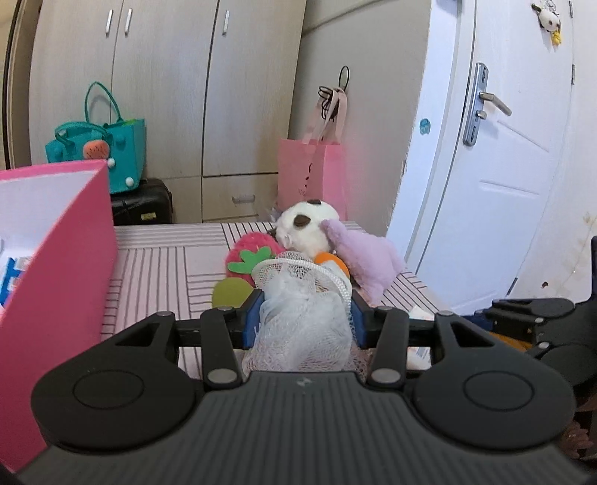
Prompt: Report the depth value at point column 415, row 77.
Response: 0.491 m

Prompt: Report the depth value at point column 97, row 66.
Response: 0.612 m

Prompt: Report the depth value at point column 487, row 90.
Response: 0.524 m

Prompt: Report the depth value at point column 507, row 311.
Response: 0.182 m

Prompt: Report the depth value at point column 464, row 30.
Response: 0.432 m

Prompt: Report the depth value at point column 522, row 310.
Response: 0.167 m

